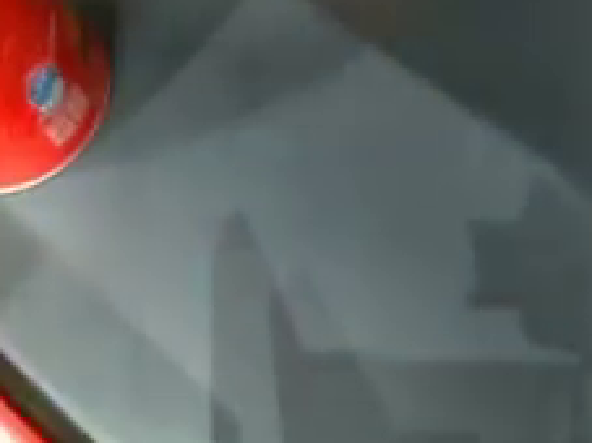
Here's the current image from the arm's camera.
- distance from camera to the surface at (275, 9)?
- ~27.4 cm
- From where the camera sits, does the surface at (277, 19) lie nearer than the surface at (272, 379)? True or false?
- false
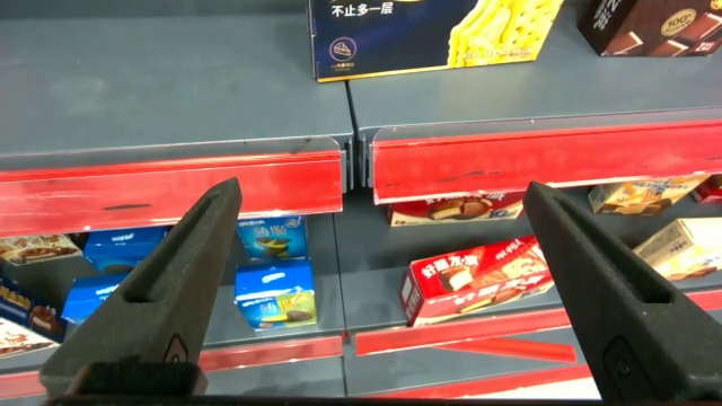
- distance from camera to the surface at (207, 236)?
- ~9.4 cm
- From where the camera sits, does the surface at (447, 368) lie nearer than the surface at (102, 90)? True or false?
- false
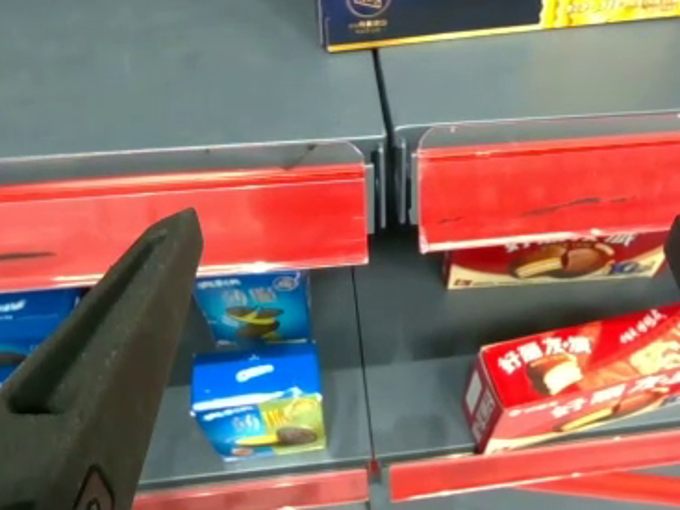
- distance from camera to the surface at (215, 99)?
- ~22.6 cm
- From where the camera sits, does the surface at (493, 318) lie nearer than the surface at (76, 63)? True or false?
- false
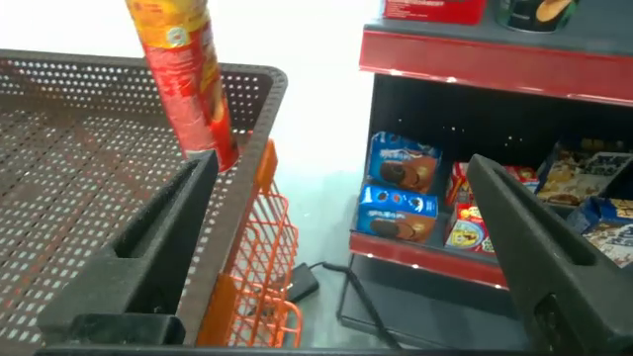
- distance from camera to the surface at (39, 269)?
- ~30.7 cm
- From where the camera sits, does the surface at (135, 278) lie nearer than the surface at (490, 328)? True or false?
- true
